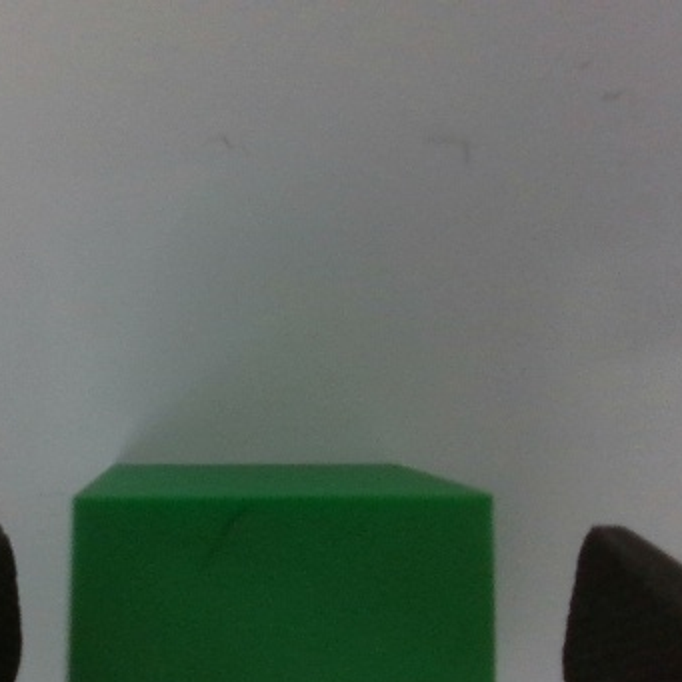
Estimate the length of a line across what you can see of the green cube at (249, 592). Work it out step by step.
Actual span: about 5.4 cm
Opposite edges: (71, 592), (493, 592)
Span in the image = 493 - 71 = 422 px
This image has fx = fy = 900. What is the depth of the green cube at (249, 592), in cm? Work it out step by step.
Distance from the camera = focal length * actual span / span in the image = 900 * 5.4 / 422 = 11.5 cm
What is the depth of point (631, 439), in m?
0.16
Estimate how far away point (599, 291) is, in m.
0.16
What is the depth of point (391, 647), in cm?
11.2
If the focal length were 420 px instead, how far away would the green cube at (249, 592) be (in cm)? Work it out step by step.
Distance from the camera = focal length * actual span / span in the image = 420 * 5.4 / 422 = 5.4 cm
